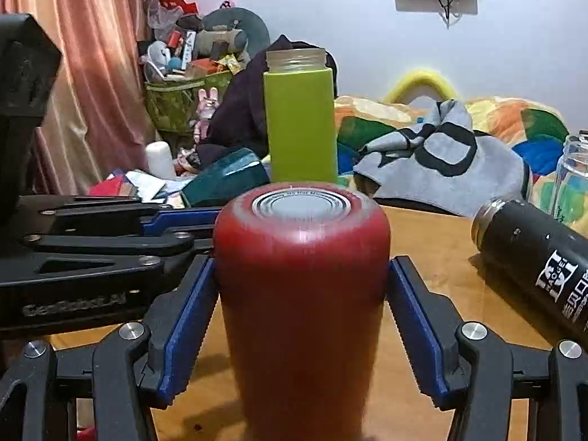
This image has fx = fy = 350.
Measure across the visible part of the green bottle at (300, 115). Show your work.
Actual size ~ 5.8 cm
Edge pixels: (266, 118), (333, 114)
Size in the image = sqrt((333 - 266)**2 + (118 - 114)**2) = 67 px
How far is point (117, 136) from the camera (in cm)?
173.2
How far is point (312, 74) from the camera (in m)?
0.275
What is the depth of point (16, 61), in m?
0.084
